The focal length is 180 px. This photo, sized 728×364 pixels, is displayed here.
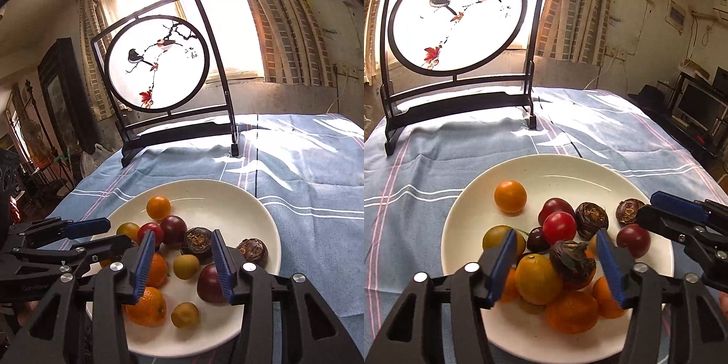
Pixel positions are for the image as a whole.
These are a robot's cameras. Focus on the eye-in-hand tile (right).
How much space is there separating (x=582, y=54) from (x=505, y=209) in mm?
1005

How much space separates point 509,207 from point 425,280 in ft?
0.462

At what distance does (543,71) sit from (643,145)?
2.847 ft

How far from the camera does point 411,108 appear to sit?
30.9 cm

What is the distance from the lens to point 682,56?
0.978 m

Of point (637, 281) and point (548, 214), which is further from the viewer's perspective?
point (548, 214)

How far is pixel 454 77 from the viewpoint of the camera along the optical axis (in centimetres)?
31.4

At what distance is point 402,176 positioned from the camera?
0.772ft

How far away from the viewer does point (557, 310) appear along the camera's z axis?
0.367 feet

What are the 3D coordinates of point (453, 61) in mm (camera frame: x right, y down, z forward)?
(-200, -256, 287)

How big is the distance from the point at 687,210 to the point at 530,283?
146mm

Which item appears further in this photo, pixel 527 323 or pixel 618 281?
pixel 527 323

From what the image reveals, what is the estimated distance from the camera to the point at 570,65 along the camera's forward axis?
982mm

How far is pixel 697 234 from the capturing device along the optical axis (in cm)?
8.1

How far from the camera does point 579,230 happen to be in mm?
195

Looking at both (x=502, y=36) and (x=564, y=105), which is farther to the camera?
(x=564, y=105)

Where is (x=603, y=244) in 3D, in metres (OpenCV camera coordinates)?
(0.034, 0.037, 0.100)
